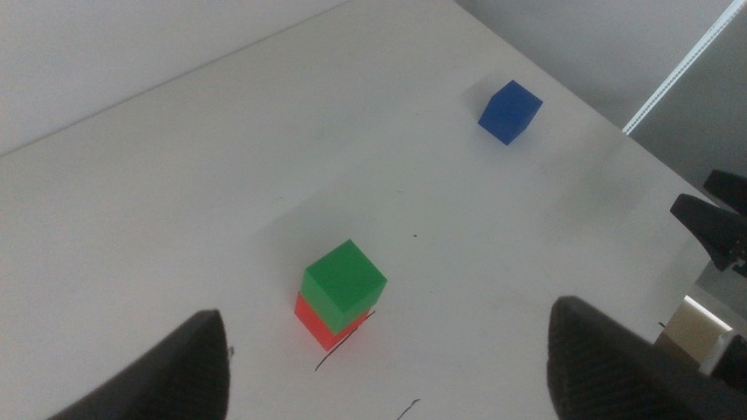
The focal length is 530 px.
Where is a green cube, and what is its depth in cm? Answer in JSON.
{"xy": [343, 280], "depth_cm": 43.9}
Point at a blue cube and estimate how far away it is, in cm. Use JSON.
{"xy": [511, 109], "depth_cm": 68.1}
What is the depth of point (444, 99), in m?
0.73
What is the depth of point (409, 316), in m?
0.54
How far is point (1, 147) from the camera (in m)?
0.54
